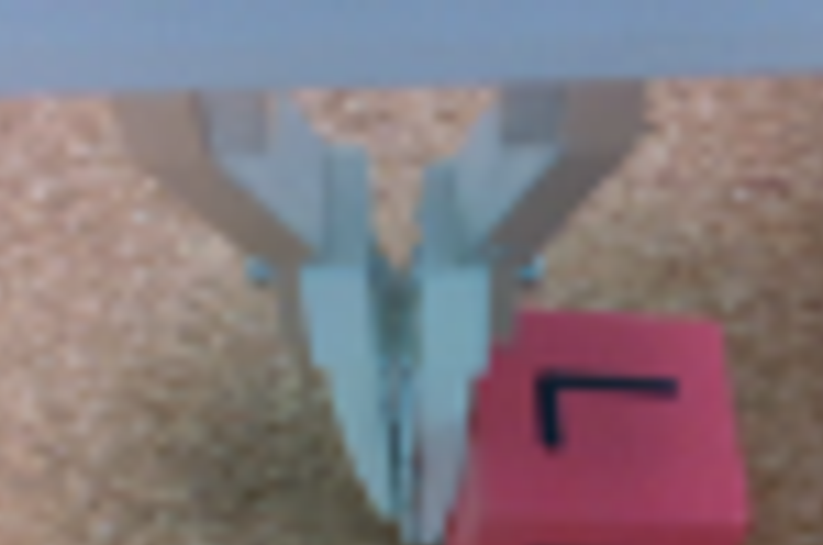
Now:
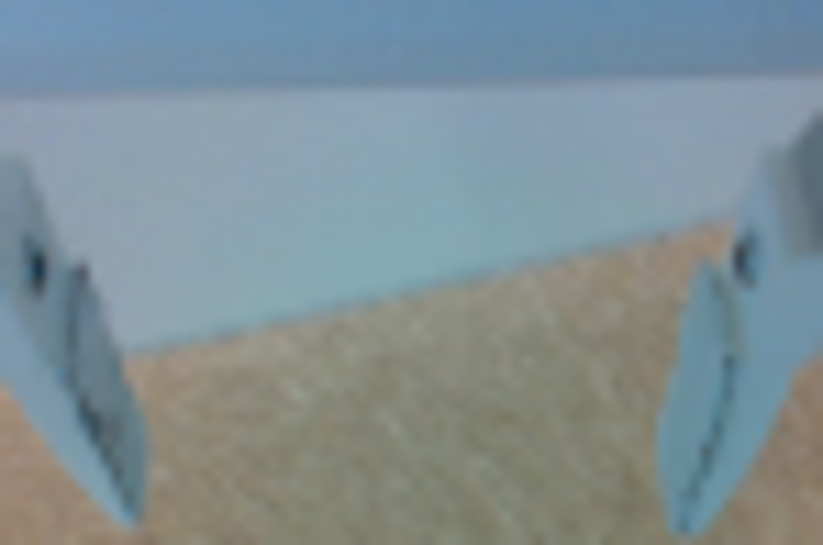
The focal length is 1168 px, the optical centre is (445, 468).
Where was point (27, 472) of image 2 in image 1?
out of view
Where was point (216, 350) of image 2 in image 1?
out of view
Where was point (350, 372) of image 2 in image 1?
out of view
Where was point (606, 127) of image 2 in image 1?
out of view
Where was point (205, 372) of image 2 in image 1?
out of view
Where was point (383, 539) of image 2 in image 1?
out of view
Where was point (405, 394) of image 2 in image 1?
out of view
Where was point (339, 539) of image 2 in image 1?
out of view
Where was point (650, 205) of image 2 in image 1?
out of view
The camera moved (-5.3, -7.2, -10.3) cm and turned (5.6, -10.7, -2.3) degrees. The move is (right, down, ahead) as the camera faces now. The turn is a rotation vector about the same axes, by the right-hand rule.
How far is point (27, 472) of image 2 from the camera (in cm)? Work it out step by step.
Match in image 1: out of view, so can't triangulate
Estimated depth ≈ 44.3 cm
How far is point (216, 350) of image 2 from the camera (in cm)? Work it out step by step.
Match in image 1: out of view, so can't triangulate
Estimated depth ≈ 45.6 cm
